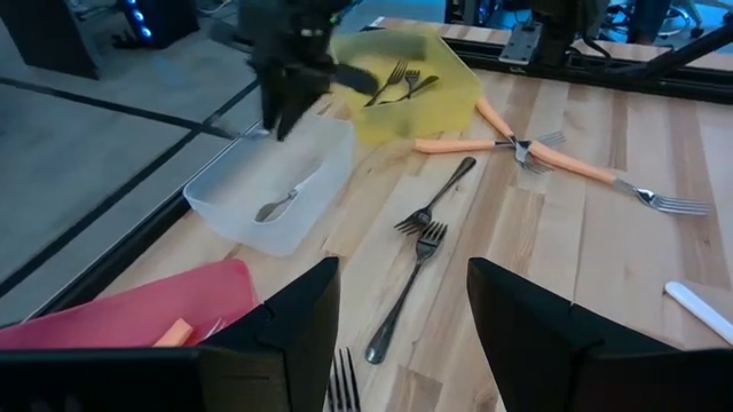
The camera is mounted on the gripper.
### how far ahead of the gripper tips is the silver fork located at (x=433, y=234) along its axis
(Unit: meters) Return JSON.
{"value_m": 0.283}

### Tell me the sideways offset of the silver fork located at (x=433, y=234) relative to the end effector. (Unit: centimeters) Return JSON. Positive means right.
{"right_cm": 5.9}

